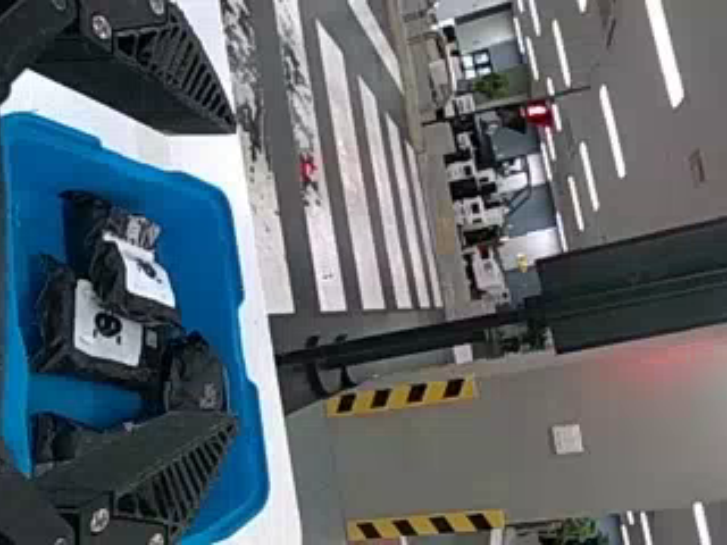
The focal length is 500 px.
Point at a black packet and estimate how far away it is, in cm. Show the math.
Pixel: (103, 348)
Endpoints: (38, 313), (167, 338)
Size in the image = sqrt((167 - 38)**2 + (338 - 313)**2) = 131 px
Physical size ~ 10.3 cm
Depth = focal length * physical size / size in the image = 500 * 10.3 / 131 = 39.3 cm
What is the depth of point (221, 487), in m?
0.466
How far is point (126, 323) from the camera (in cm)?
39.6
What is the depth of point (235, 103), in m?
2.275
